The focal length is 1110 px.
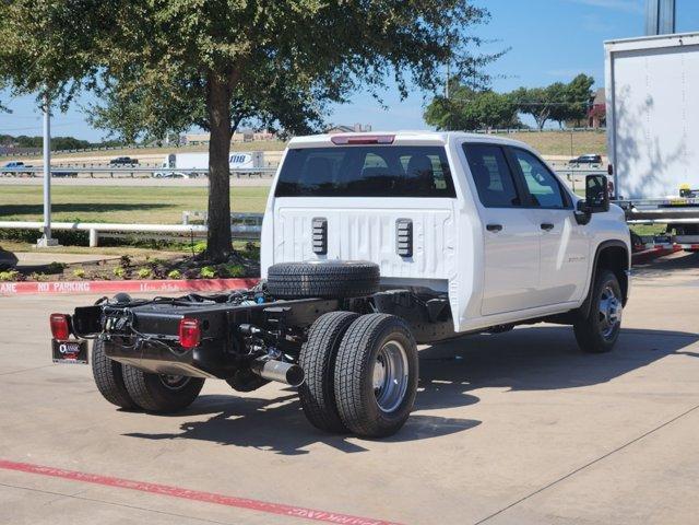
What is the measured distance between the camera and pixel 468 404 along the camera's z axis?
8.58m

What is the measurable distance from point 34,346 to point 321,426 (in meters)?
5.35

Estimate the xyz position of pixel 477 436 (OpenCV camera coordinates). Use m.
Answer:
(0.87, 1.18, 7.52)

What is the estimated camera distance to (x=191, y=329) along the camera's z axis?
683cm

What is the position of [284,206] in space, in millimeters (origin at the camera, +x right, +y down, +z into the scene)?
(-553, -478, 9414)

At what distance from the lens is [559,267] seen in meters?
9.88

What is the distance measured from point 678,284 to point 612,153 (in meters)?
3.36

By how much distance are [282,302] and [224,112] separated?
448 inches

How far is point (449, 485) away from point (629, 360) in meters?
4.55

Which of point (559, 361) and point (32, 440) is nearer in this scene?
point (32, 440)

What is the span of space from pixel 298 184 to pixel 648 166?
11.4m

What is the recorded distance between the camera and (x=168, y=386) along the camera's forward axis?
827cm

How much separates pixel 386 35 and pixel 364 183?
8.43m

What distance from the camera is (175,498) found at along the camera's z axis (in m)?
6.18

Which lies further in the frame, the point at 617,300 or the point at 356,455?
the point at 617,300

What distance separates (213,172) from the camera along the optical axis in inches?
737

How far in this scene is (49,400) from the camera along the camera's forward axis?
8.91 m

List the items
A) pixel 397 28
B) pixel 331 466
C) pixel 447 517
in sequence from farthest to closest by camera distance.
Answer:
1. pixel 397 28
2. pixel 331 466
3. pixel 447 517

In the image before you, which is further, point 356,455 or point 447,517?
point 356,455

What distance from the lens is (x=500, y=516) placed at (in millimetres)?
5789

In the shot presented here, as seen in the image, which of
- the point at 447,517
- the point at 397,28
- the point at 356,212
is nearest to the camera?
the point at 447,517

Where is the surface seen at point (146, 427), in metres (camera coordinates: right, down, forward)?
(-1.45, 1.18, 7.93)

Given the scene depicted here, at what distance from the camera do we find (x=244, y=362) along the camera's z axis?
23.8 ft
